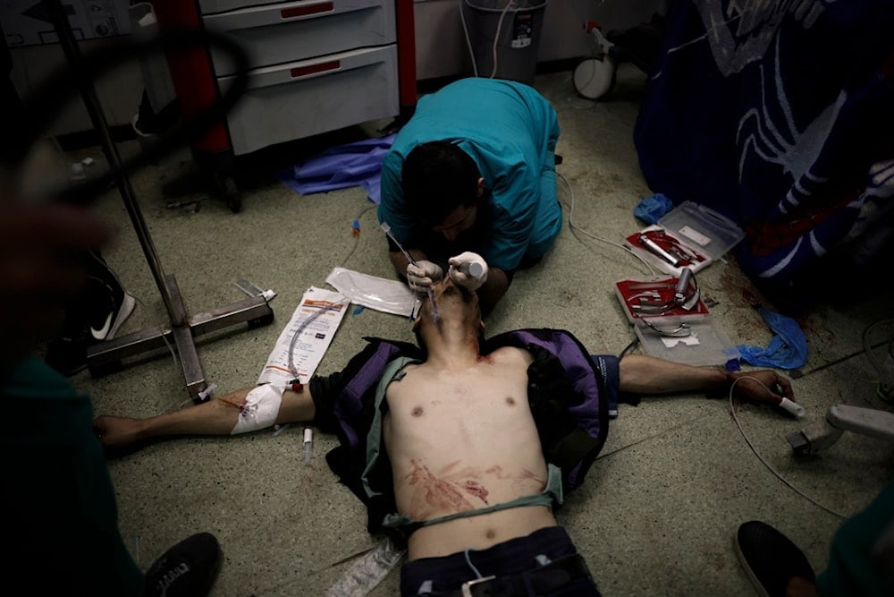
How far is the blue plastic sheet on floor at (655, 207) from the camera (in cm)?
231.2
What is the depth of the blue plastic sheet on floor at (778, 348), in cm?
178.7
